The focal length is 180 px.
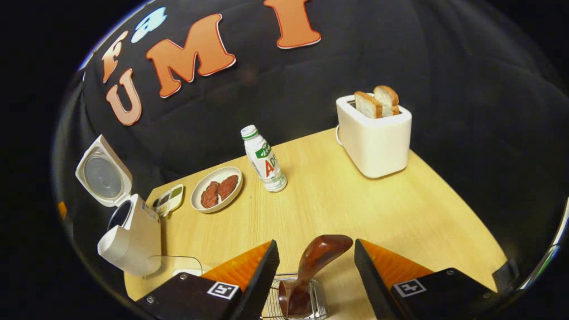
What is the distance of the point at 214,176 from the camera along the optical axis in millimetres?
636

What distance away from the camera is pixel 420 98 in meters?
0.600

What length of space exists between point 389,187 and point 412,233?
0.138 m

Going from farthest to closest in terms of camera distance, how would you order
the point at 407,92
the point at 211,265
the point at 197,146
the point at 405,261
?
the point at 197,146
the point at 407,92
the point at 211,265
the point at 405,261

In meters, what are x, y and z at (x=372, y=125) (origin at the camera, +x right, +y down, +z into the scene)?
(0.159, -0.074, 0.296)

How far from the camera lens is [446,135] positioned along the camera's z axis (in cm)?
52.1

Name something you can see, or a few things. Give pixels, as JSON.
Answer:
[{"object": "dark glossy wooden spoon", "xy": [312, 272]}, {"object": "wire chopstick holder", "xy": [319, 305]}]

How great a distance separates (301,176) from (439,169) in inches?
27.03

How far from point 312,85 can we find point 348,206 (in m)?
0.505

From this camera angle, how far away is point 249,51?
523mm

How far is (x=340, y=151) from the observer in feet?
1.741

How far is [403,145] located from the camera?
311mm

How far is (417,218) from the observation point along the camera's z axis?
249mm

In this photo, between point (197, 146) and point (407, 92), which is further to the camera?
point (197, 146)

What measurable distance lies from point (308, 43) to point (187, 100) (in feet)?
1.712

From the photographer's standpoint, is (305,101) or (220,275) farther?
(305,101)

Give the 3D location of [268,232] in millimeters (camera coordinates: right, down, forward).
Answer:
(-40, 178, 362)

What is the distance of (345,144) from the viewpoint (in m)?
0.482
